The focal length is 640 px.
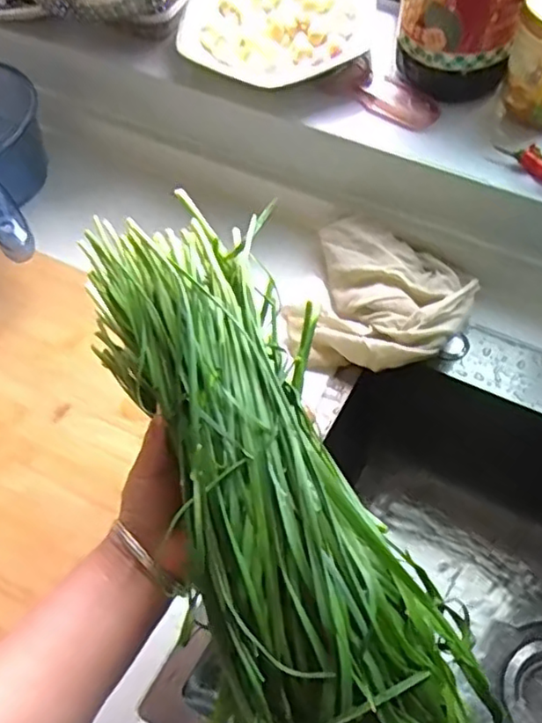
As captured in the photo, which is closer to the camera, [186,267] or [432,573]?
[186,267]

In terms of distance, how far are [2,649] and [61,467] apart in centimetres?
22.6

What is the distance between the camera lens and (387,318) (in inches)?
23.77

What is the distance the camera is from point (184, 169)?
0.798m

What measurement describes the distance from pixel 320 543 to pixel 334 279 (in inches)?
15.32

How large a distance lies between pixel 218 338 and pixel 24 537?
11.60 inches

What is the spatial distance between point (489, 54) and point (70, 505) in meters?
0.552

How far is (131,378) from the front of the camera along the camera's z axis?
417mm

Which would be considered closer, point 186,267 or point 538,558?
point 186,267

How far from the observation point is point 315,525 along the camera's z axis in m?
0.313

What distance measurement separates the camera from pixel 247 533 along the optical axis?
0.313m

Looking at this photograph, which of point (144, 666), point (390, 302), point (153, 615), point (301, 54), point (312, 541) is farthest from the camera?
point (301, 54)

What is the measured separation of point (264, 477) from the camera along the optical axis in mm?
321

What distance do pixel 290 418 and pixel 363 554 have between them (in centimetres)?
8.1

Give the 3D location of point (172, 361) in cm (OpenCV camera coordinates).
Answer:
(-5.1, 0.1, 33.9)

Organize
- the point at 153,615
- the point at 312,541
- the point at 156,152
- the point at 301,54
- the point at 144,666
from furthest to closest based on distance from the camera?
the point at 156,152, the point at 301,54, the point at 144,666, the point at 153,615, the point at 312,541

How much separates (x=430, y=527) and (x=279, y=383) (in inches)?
17.82

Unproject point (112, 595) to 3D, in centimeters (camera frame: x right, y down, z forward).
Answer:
(-9.2, 13.6, 37.0)

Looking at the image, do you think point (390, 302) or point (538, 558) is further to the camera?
point (538, 558)

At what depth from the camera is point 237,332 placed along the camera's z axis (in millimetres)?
361

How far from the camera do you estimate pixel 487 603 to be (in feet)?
2.245

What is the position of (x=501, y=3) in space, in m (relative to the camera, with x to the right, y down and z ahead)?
(0.198, -0.306, 0.564)

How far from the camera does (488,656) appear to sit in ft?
2.164
